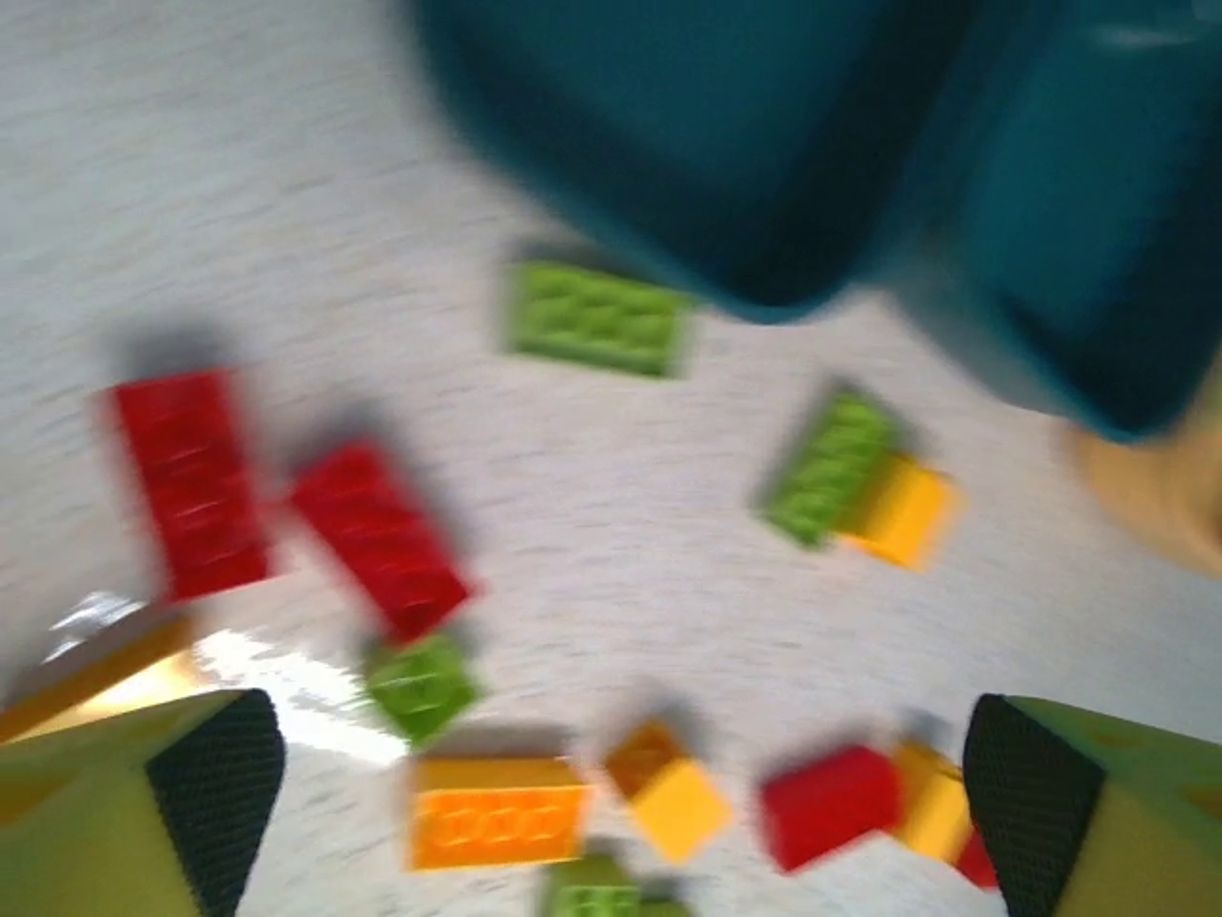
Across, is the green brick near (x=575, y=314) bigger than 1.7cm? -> yes
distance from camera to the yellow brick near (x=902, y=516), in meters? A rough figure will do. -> I'd estimate 0.30m.
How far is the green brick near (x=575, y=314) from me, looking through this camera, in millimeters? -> 254mm, roughly.
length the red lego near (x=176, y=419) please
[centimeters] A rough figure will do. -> My estimate is 6cm.
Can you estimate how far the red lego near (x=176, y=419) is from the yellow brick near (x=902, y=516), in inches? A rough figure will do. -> That's roughly 10in.
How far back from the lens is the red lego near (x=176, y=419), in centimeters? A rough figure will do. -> That's 21cm.
